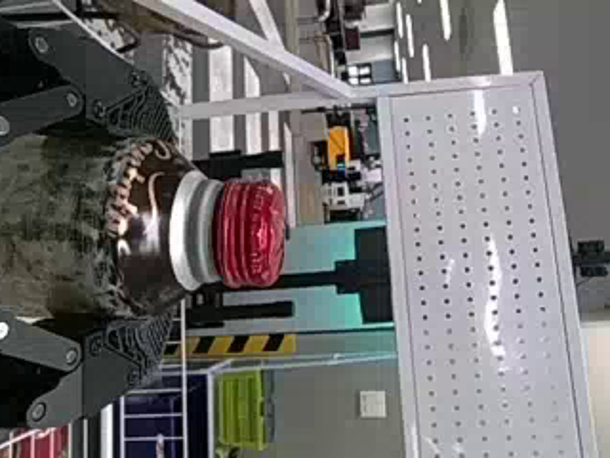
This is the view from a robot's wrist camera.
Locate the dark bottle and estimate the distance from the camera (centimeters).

(151,224), 12.2 centimeters

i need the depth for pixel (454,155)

45.7 centimeters.

